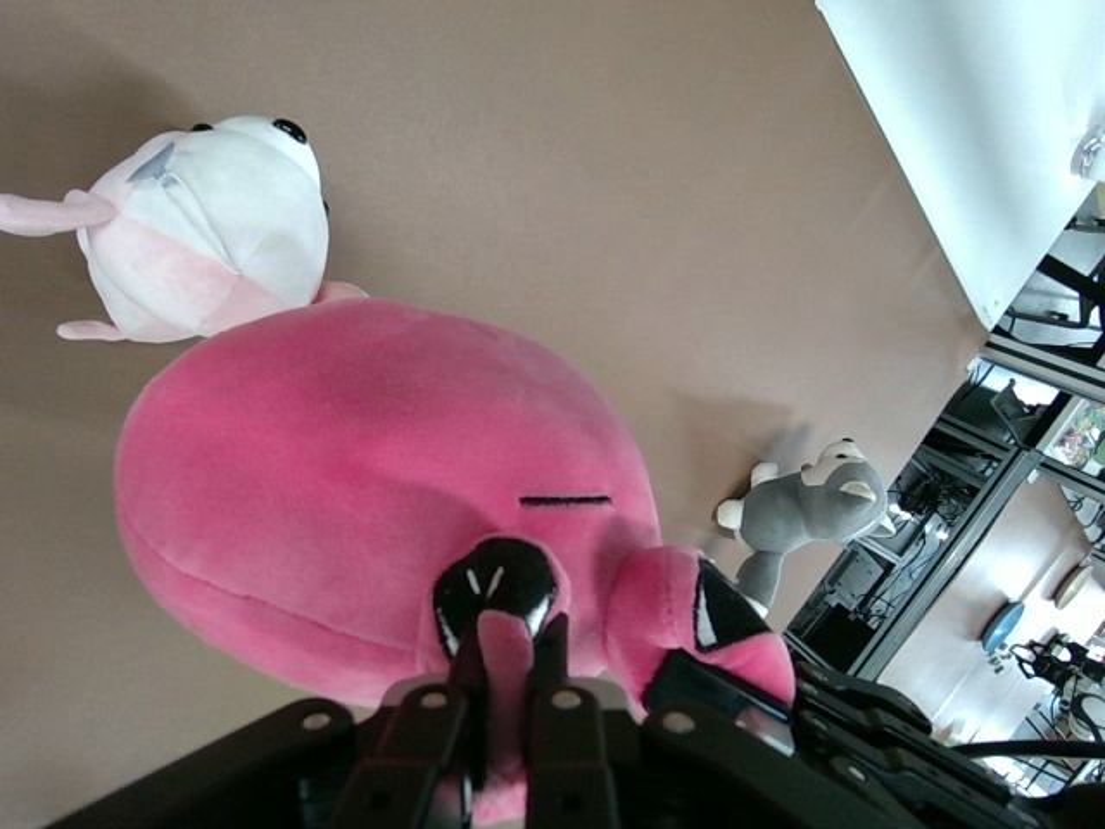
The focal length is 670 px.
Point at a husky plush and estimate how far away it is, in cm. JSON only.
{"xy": [831, 501], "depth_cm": 82.5}
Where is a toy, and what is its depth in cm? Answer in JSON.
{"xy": [358, 482], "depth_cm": 18.0}
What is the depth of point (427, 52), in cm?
45.3
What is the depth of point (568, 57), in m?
0.510
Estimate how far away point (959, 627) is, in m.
1.861
